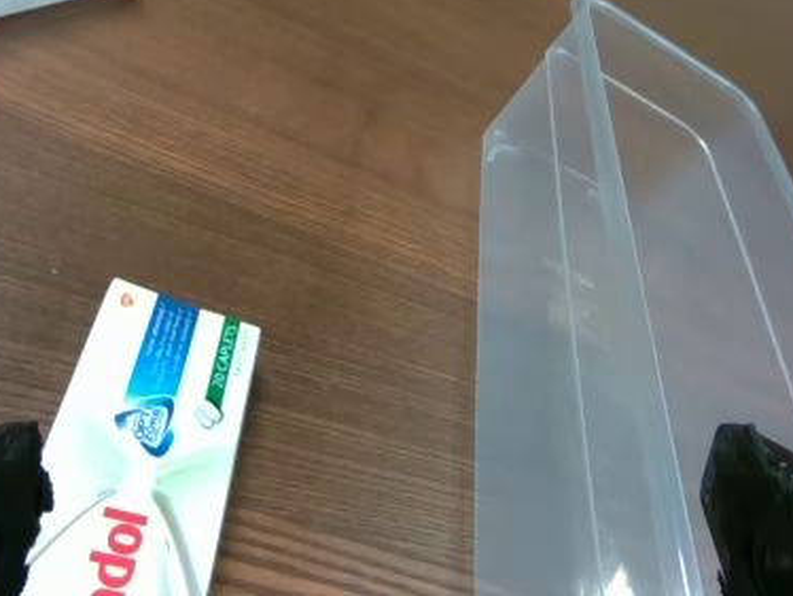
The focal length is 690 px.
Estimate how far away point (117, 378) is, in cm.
19.7
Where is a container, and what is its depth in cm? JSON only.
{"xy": [620, 204], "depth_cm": 24.5}
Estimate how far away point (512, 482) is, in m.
0.24
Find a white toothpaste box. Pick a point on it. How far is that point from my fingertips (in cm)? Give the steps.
Where the fingertips would meet: pixel (372, 459), depth: about 9.5 cm
White toothpaste box: pixel (138, 450), depth: about 18.8 cm
Forward = object depth - fingertip depth = 18.8 - 9.5 = 9.3 cm
Right of the fingertips: about -6.5 cm
Down from the fingertips: about 3.1 cm
Distance = sqrt(forward^2 + right^2 + down^2) = sqrt(9.3^2 + (-6.5)^2 + 3.1^2) = 11.8 cm
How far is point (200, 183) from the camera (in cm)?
28.5
